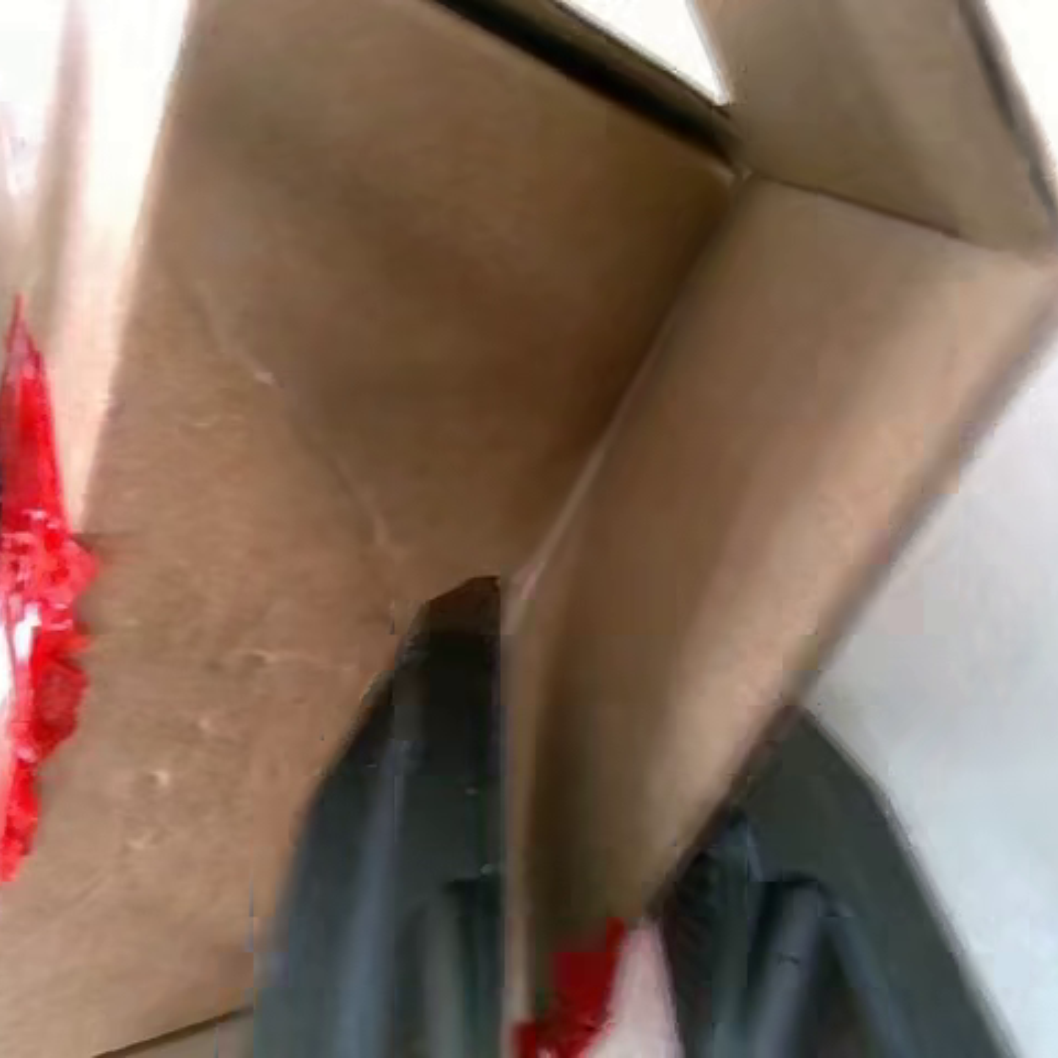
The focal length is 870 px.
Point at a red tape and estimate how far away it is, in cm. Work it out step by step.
Position in the image: (23, 585)
Opposite edges: (28, 333), (28, 854)
Size in pixels = 854 - 333 = 521 px
Physical size: about 5.4 cm
Depth = focal length * physical size / size in pixels = 870 * 5.4 / 521 = 9.0 cm
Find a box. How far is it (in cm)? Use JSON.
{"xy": [415, 296], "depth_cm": 7.5}
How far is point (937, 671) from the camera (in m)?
0.085
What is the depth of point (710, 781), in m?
0.061
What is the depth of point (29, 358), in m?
0.091
